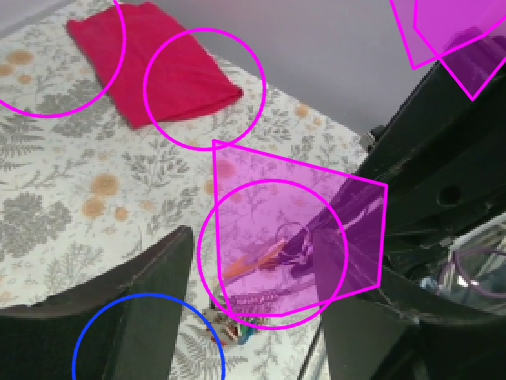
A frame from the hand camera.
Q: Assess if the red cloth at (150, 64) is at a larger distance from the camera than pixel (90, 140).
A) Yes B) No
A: A
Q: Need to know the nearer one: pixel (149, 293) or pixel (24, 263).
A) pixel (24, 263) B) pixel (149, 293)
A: B
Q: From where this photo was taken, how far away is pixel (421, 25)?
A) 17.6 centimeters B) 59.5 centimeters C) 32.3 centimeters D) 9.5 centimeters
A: B
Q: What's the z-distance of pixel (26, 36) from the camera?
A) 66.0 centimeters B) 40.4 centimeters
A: A
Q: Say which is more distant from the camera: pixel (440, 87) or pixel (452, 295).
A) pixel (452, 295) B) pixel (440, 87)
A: A
